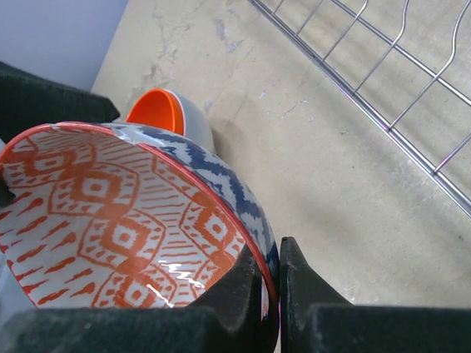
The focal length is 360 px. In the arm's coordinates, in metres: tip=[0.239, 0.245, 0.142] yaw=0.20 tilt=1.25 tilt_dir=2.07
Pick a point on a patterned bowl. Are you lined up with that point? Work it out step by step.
Patterned bowl: pixel (132, 218)
Spot straight below the gripper: (400, 262)
Error right in the picture ≈ -0.053 m
Error up in the picture ≈ 0.012 m
Picture right, in the arm's axes = (cos(yaw), sin(yaw)) = (cos(0.20), sin(0.20)) = (0.980, 0.199)
Picture up, in the arm's axes = (-sin(yaw), cos(yaw)) = (-0.199, 0.980)
Move = error right · picture right + error up · picture up = -0.053 · (0.980, 0.199) + 0.012 · (-0.199, 0.980) = (-0.054, 0.001) m
New position = tip + move = (0.239, 0.245) + (-0.054, 0.001) = (0.185, 0.246) m
Length of the move = √((-0.054)² + 0.001²) = 0.054 m
Lined up (within 0.02 m)? 0.054 ≥ 0.02, so no
